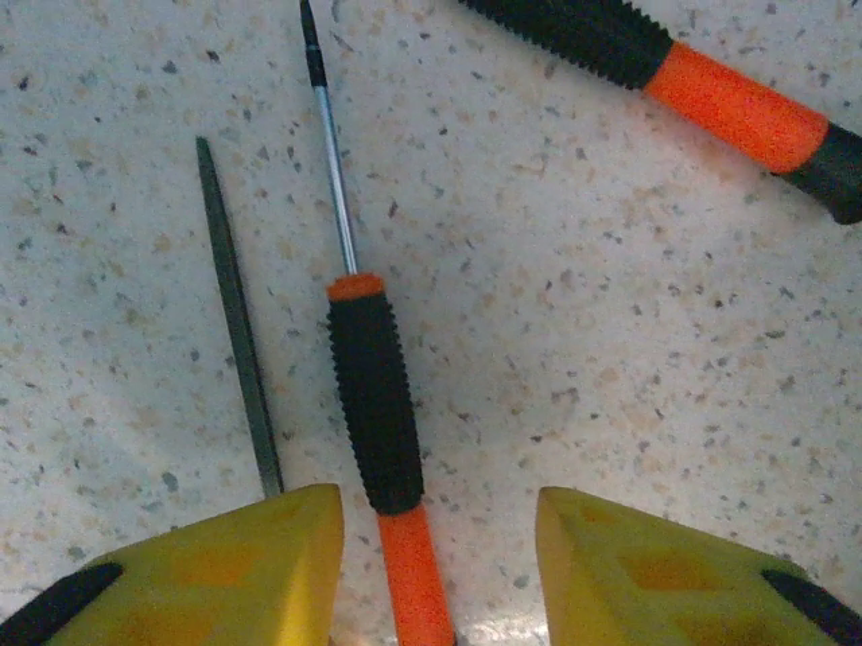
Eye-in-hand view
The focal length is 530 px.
Operator: Hey, if I nudge the gripper 40 mm forward, are the fingertips going to end up past the thin dark file at (239, 310)?
A) Yes
B) No
Robot: A
Operator: Right or left — which way should the gripper go to back away from the orange-and-black screwdriver at (375, 405)?
A) right
B) left
Robot: A
Operator: Horizontally in the image, which side of the thin dark file at (239, 310) is the gripper on?
A) left
B) right
Robot: B
